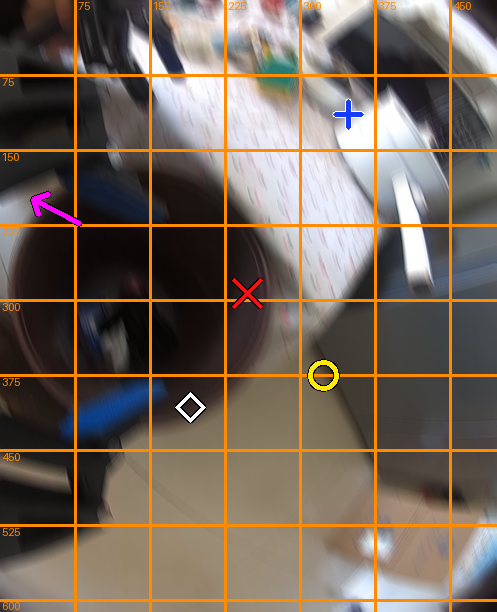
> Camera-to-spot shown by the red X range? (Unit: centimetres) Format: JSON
{"estimate_cm": 28.0}
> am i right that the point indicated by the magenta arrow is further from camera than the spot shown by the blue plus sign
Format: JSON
{"estimate": false}
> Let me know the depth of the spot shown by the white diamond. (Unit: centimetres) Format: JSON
{"estimate_cm": 20.5}
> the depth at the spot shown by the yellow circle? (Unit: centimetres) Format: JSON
{"estimate_cm": 68.4}
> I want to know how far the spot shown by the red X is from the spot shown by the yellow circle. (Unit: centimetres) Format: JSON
{"estimate_cm": 50.9}
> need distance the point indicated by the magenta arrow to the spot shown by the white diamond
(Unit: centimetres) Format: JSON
{"estimate_cm": 54.6}
